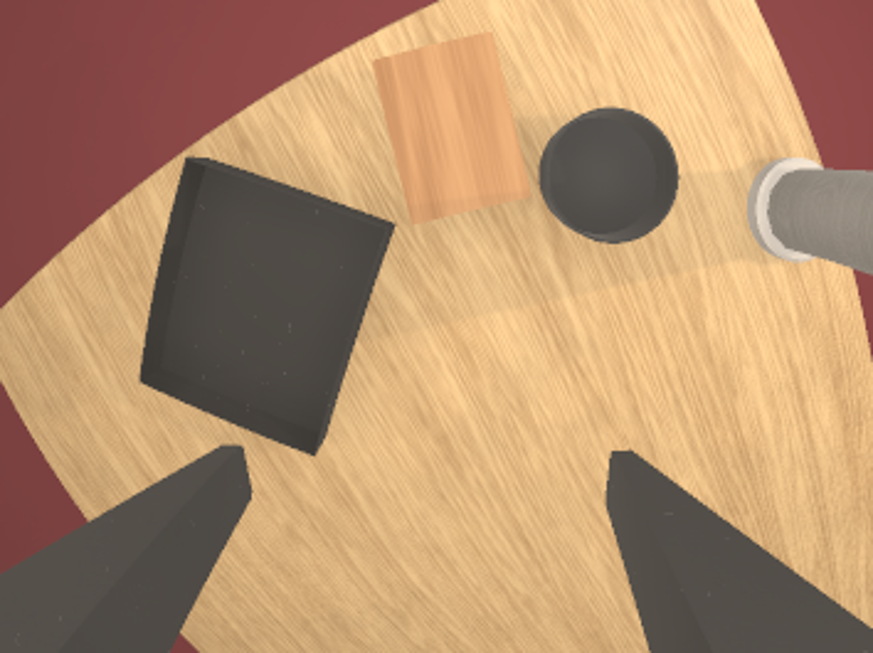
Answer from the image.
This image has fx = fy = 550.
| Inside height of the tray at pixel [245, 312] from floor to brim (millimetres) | 37 |
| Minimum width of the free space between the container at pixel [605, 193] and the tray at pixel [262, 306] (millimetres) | 115 |
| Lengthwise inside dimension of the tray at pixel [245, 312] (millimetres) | 195 |
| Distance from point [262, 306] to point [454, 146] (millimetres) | 227 |
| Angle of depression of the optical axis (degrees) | 74 |
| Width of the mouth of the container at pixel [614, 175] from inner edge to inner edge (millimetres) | 93 |
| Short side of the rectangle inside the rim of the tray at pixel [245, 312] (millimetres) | 170 |
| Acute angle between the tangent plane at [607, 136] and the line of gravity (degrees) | 90 |
